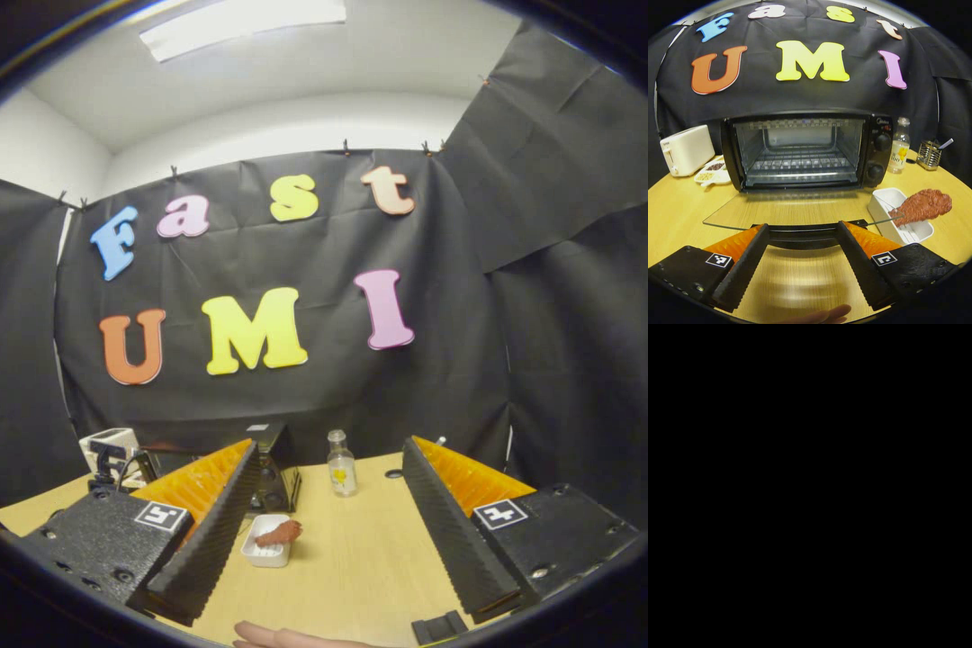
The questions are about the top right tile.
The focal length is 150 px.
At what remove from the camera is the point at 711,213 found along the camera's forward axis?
233mm

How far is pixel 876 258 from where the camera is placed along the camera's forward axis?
6.3cm

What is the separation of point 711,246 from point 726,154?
8.30 inches

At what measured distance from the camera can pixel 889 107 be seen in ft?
1.97

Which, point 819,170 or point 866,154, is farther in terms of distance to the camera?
point 819,170

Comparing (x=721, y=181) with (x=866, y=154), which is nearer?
(x=866, y=154)

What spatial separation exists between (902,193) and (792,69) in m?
0.64

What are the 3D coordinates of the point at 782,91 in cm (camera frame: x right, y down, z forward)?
(-11.2, -33.6, 52.9)

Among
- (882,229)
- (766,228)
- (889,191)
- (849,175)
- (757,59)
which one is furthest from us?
(757,59)

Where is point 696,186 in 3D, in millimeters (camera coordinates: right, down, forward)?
(-327, 80, 317)

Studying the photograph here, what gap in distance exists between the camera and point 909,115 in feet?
2.03

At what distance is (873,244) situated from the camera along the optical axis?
8.8cm

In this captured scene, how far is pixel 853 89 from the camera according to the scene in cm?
55.7

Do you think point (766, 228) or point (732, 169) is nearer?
point (766, 228)

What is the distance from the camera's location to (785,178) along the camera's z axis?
12.03 inches

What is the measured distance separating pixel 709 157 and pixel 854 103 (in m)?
0.68

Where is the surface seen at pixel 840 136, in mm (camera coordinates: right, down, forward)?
(90, -83, 404)

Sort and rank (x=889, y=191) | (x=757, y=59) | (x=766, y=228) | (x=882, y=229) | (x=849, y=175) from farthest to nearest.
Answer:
(x=757, y=59) → (x=849, y=175) → (x=889, y=191) → (x=882, y=229) → (x=766, y=228)

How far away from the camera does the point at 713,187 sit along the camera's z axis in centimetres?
32.2

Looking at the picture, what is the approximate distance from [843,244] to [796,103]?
1.907 feet

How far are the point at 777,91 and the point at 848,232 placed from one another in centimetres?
60.4

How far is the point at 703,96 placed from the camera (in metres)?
0.46

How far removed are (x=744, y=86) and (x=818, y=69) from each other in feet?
1.08
